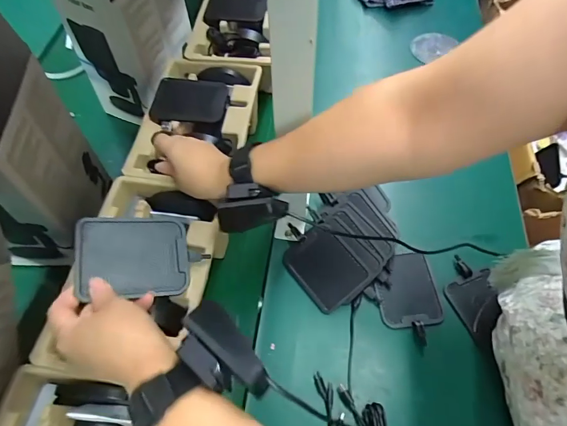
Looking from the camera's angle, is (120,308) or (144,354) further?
(120,308)

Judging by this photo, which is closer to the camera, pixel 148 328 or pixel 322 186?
pixel 148 328

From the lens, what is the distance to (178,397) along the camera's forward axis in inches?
9.51

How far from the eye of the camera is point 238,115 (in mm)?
537

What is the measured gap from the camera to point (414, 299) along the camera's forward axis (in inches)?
19.65

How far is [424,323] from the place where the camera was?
485 mm

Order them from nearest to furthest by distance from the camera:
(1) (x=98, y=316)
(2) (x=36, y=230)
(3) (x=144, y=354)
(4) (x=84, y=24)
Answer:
(3) (x=144, y=354) → (1) (x=98, y=316) → (2) (x=36, y=230) → (4) (x=84, y=24)

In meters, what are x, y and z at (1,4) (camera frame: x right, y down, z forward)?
(-0.651, -0.481, 0.905)

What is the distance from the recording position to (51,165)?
1.454 feet

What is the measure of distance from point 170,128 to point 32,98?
15.7cm

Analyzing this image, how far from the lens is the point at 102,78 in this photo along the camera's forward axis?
0.609 metres

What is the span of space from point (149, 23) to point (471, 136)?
464 mm

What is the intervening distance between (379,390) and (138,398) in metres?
0.300

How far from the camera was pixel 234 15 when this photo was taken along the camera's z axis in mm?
644

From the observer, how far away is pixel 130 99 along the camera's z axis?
0.626 m

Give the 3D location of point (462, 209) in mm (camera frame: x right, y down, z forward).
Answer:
(246, -5, 540)

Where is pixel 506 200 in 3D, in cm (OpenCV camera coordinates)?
(29.5, -1.7, 52.0)

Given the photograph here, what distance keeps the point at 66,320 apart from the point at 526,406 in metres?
0.381

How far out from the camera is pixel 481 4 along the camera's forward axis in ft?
2.546

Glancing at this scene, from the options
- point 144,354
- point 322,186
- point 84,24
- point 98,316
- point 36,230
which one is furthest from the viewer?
point 84,24

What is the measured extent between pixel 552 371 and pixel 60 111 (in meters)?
0.556

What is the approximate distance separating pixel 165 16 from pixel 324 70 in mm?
295

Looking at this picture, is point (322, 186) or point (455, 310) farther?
point (455, 310)
